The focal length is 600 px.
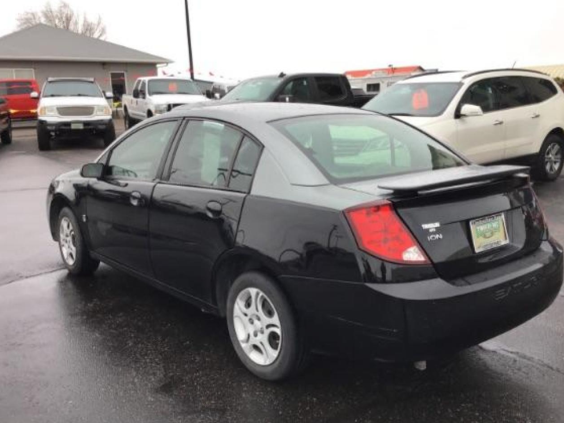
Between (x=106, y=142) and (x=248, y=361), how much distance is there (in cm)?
1470

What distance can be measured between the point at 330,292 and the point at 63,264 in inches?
151

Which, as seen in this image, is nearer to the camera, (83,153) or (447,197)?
(447,197)

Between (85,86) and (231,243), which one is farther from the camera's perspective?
(85,86)

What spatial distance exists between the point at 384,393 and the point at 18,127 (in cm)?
2609

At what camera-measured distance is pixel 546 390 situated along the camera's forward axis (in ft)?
10.6

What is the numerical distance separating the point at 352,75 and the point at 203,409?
38.4 m

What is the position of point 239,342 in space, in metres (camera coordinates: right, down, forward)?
(-0.25, 0.78, 3.57)

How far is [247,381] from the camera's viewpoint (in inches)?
137

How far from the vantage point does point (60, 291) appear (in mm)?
5196

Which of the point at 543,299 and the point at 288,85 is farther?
the point at 288,85

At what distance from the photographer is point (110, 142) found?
17300mm

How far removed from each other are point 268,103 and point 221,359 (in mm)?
1831

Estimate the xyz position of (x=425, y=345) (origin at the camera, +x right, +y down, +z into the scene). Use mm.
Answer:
(682, 638, 2840)

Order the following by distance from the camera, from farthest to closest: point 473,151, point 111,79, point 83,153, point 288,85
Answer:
point 111,79 > point 83,153 > point 288,85 > point 473,151

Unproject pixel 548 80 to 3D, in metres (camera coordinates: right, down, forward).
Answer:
(4.33, -2.12, 9.75)

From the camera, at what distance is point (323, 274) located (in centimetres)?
298

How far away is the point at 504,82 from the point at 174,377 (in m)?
7.52

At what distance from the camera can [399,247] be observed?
2.87 metres

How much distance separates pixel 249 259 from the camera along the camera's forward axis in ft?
11.3

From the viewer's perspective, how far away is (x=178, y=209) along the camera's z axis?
391cm

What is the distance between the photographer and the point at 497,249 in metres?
3.17

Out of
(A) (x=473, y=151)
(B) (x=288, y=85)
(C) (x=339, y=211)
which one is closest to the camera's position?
(C) (x=339, y=211)
